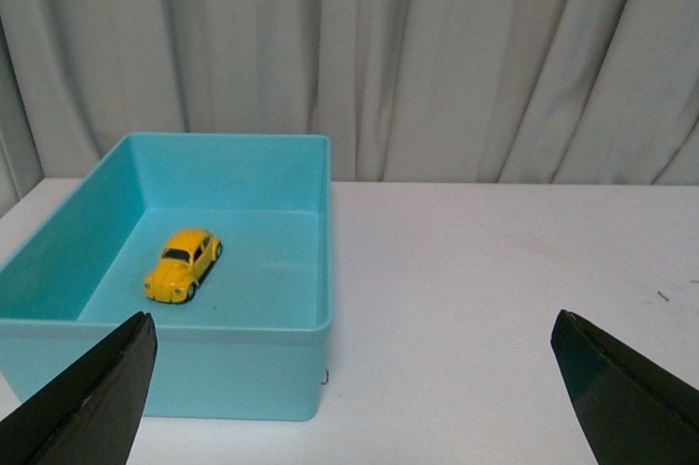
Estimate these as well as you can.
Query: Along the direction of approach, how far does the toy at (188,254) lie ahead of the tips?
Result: 30.9 cm in the pointing direction.
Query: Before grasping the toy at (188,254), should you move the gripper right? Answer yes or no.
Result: No.
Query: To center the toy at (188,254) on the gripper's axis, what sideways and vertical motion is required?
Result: You'd move 11.6 cm left and 19.9 cm down.
